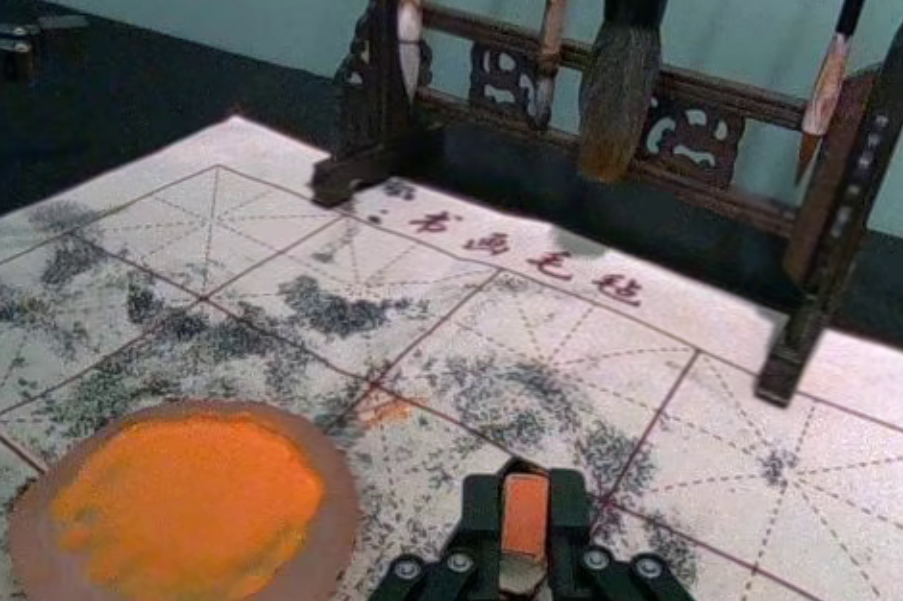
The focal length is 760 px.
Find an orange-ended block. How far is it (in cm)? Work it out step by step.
Pixel: (525, 492)
Endpoints: (524, 553), (526, 474)
Apparent size = √((526 − 524)² + (553 − 474)²) = 79 px
Real size ≈ 1.6 cm
Distance from the camera = focal length × real size / apparent size = 760 × 1.6 / 79 = 15.4 cm
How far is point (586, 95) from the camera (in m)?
0.32
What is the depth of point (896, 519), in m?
0.26
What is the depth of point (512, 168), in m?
0.47
